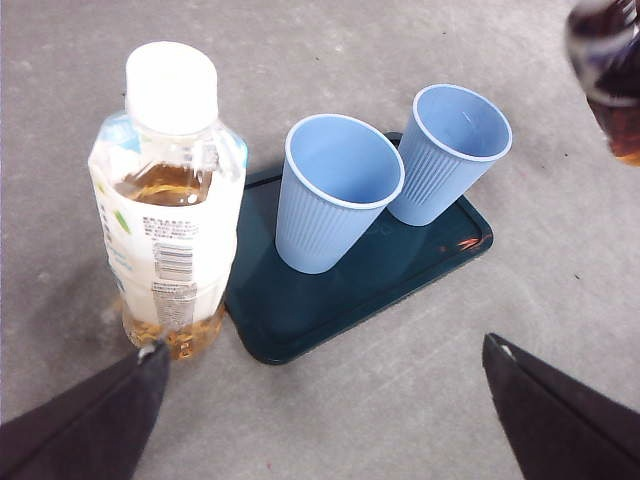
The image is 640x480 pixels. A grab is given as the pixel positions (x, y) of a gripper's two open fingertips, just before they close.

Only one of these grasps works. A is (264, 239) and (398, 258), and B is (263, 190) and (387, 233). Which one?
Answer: B

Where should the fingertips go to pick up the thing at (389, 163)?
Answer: [[269, 188], [394, 210]]

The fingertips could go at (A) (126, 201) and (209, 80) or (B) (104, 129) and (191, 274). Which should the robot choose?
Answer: A

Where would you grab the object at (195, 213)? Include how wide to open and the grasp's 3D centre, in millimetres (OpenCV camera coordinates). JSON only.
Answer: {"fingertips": [[59, 137], [269, 164]], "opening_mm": 77, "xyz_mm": [-61, -35, 176]}

